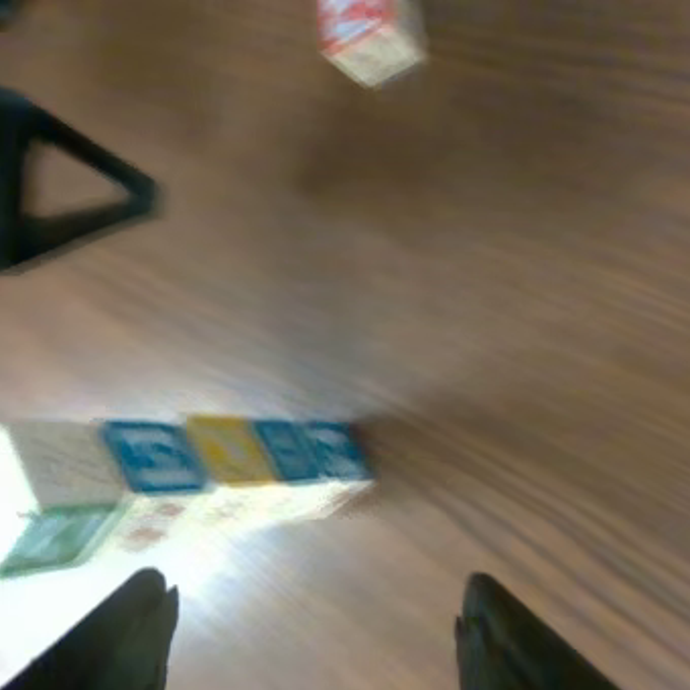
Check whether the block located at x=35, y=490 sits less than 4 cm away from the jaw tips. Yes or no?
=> No.
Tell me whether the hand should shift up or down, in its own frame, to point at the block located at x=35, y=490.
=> Down.
